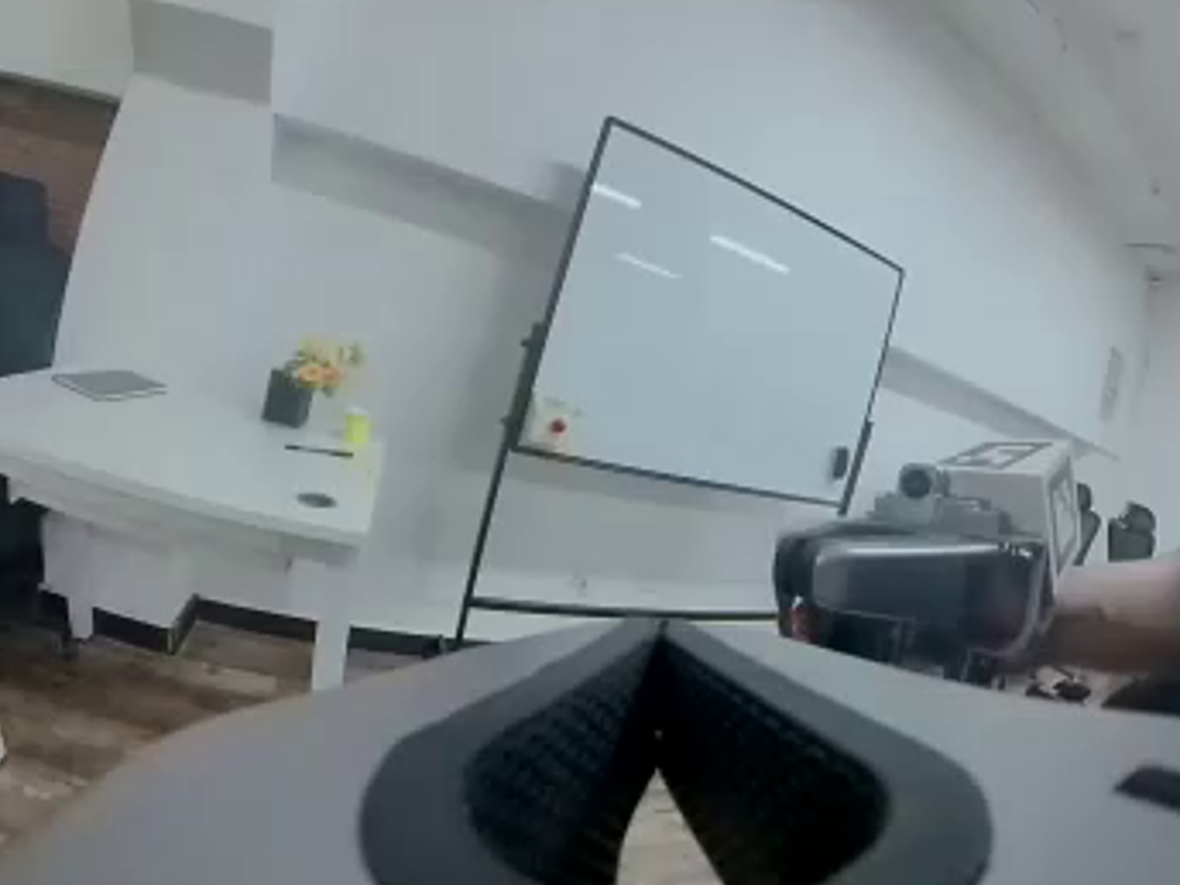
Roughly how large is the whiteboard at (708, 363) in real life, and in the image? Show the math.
True size ≈ 86.0 cm
Edge pixels: (678, 477), (755, 189)
Size in pixels = √((755 - 678)² + (477 - 189)²) = 298 px
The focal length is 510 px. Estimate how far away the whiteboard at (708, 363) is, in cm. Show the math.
Distance from the camera = focal length · true size / size in pixels = 510 · 86.0 / 298 = 147.2 cm
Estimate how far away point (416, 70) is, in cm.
115.4
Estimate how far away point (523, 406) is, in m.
1.234
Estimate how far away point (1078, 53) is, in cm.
176.5
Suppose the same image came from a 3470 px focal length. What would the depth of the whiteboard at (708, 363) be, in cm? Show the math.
Distance from the camera = focal length · true size / size in pixels = 3470 · 86.0 / 298 = 1001.4 cm
